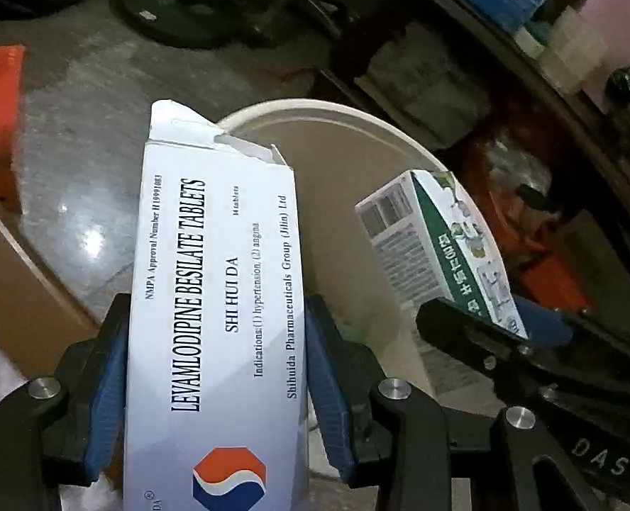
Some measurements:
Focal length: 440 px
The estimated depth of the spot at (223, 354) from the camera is 4 inches.
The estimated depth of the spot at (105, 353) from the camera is 3 inches.
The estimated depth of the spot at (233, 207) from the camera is 5 inches.
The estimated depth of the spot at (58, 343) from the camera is 7 inches.
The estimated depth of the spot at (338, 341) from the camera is 4 inches.
